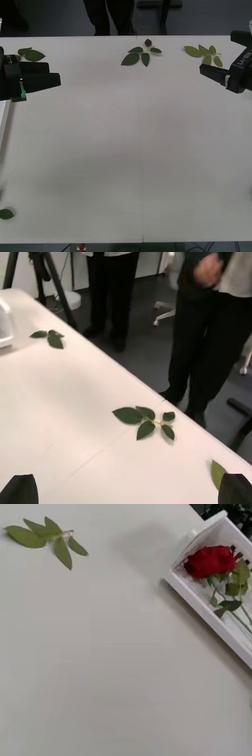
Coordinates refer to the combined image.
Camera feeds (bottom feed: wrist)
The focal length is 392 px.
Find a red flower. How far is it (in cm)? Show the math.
Pixel: (211, 560)
Opposite edges: (185, 567), (236, 555)
Apparent size = sqrt((236 - 185)^2 + (567 - 555)^2) = 52 px
Actual size: about 12.1 cm
Depth = focal length * actual size / apparent size = 392 * 12.1 / 52 = 91.2 cm
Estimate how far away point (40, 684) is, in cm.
48.5
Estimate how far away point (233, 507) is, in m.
1.265
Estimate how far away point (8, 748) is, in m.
0.413
